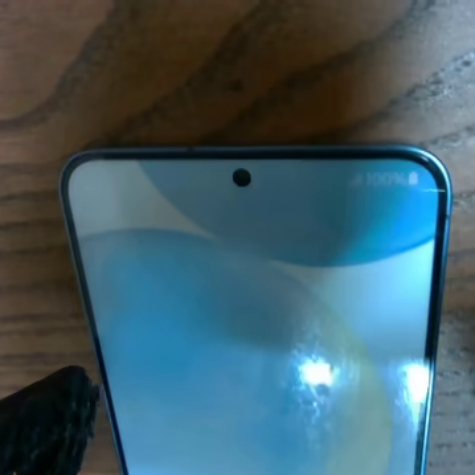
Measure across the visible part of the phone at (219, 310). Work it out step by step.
True span ≈ 7.9 cm
Endpoints: (86, 310), (441, 310)
Apparent span = 441 − 86 = 355 px
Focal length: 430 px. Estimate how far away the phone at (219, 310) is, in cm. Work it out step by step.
Distance = focal length × true span ÷ apparent span = 430 × 7.9 ÷ 355 = 9.6 cm
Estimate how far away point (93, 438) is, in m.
0.118
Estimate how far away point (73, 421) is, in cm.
8.8
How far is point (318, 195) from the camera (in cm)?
8.3
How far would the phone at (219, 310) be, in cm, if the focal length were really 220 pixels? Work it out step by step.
Distance = focal length × true span ÷ apparent span = 220 × 7.9 ÷ 355 = 4.9 cm
